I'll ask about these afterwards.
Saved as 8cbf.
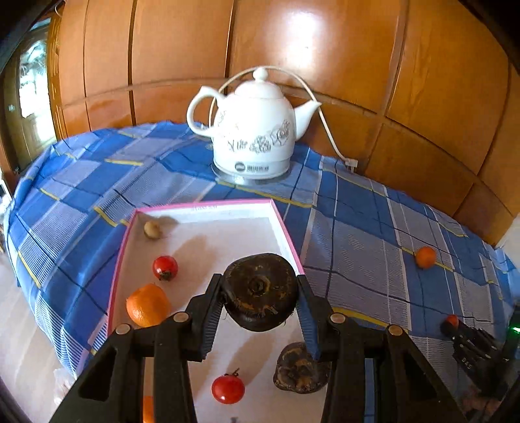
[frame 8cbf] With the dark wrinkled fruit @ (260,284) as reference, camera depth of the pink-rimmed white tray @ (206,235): farther.
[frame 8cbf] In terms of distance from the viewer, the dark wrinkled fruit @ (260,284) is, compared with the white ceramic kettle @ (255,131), closer.
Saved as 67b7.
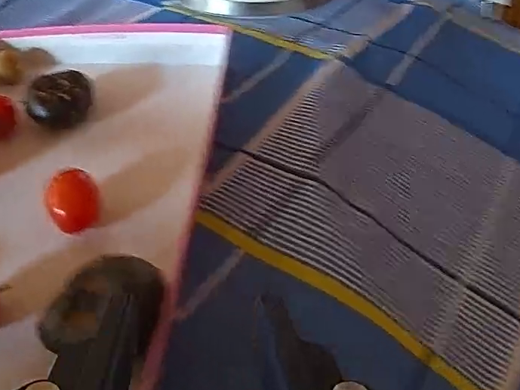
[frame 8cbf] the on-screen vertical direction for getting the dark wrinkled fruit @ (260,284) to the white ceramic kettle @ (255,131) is up
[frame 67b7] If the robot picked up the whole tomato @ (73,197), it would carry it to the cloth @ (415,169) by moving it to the right in the frame.
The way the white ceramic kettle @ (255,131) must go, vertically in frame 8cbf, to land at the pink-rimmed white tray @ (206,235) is down.
